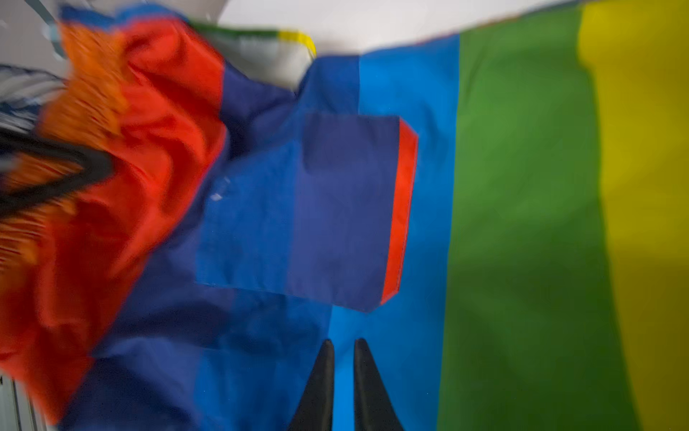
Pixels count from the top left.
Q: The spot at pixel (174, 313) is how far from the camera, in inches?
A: Close to 6.4 inches.
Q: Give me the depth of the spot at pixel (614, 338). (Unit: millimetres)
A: It's about 100 millimetres away.
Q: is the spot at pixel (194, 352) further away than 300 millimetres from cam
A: No.
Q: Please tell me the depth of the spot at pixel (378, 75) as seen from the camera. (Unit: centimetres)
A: Around 17.4 centimetres.
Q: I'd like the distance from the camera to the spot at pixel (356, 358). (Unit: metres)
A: Close to 0.081 metres.
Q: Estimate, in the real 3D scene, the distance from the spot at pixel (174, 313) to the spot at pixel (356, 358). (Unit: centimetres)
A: I get 14.5 centimetres.
